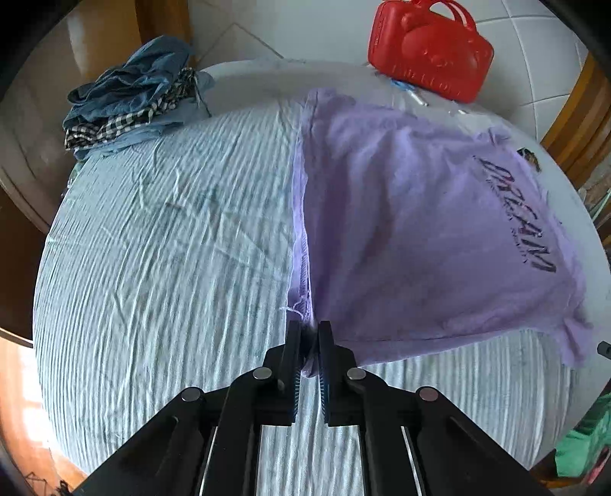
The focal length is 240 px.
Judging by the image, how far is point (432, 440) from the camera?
4.4 centimetres

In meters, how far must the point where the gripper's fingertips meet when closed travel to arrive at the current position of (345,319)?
0.060

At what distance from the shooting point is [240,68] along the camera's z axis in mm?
445

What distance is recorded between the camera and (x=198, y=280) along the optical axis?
7.61 inches

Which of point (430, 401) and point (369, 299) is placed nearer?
point (430, 401)

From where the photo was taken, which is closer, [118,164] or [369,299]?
[369,299]

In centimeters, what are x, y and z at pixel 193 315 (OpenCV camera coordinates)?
(-9.6, 4.7, 18.0)

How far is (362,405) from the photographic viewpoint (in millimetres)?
64

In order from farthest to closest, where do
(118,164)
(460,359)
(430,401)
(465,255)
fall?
(118,164) > (465,255) > (460,359) > (430,401)

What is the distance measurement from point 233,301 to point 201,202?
0.387 ft

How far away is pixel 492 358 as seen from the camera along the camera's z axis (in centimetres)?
17.5

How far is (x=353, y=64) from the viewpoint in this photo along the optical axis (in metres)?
0.464

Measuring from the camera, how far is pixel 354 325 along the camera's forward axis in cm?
17.9

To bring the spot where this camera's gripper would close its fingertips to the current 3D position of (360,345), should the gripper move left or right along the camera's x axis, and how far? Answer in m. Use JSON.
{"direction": "right", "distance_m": 0.042}

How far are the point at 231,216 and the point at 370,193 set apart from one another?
0.484 feet

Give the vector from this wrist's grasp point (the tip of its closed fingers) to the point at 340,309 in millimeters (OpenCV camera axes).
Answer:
(27, 4, 53)

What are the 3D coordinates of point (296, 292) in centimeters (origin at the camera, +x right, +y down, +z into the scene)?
(-0.8, 2.5, 18.6)

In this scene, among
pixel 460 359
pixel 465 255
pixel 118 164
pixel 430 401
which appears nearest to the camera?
pixel 430 401

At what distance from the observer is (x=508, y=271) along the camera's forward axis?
21.2 centimetres

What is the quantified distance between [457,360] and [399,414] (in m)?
0.166

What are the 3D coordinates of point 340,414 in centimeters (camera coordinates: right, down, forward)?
(1.1, 5.0, 6.5)

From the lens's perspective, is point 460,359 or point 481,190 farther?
point 481,190

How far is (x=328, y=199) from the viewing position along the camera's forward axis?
0.230 m

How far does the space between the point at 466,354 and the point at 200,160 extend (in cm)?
37.8

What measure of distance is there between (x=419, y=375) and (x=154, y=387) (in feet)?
0.756

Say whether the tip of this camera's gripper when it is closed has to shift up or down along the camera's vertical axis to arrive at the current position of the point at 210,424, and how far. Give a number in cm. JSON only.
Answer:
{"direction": "down", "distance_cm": 2.2}

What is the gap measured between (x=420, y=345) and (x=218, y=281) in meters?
0.182
